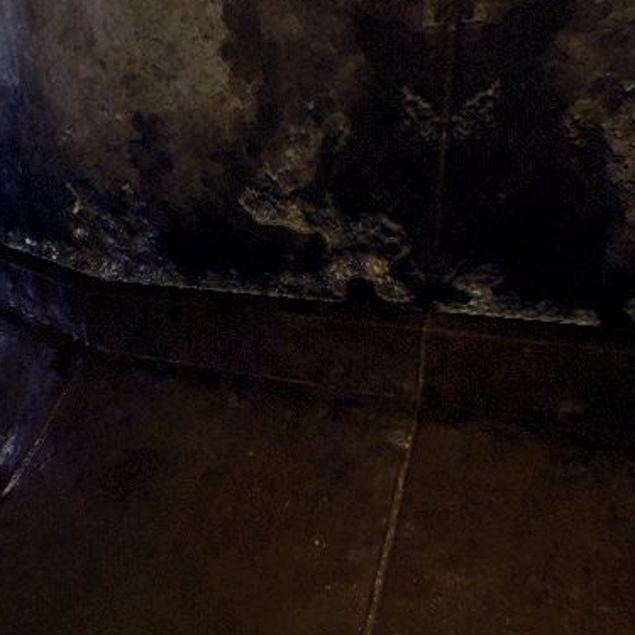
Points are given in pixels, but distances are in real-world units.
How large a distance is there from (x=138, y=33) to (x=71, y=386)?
114cm

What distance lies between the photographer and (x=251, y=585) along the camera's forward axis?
4.32 ft

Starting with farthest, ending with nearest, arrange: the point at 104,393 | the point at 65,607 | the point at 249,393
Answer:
the point at 104,393 > the point at 249,393 > the point at 65,607

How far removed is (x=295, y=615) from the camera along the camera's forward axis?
126 cm

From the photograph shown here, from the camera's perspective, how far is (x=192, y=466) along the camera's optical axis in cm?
156

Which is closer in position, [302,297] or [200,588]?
[200,588]

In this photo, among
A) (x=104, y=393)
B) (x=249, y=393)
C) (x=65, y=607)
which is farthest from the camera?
(x=104, y=393)

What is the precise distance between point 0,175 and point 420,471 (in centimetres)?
202

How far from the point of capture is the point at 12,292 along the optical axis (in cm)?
231

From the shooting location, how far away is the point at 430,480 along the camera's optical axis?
4.67ft

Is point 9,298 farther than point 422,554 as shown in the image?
Yes

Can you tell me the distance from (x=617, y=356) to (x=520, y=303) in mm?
253

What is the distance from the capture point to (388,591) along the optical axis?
4.17ft

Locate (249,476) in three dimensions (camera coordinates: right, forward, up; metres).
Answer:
(-0.20, 1.51, -0.46)

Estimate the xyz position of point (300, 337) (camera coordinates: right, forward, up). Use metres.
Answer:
(-0.06, 1.65, -0.07)

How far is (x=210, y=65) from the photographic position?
1.49 meters

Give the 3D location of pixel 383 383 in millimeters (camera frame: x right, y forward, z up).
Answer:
(184, 1623, -200)

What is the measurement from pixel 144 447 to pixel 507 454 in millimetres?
1041

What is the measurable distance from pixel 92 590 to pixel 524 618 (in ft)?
3.47

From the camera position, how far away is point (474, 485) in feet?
4.59

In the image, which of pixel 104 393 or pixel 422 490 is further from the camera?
pixel 104 393

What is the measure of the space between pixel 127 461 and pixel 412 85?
131cm

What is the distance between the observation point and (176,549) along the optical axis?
1.40 meters
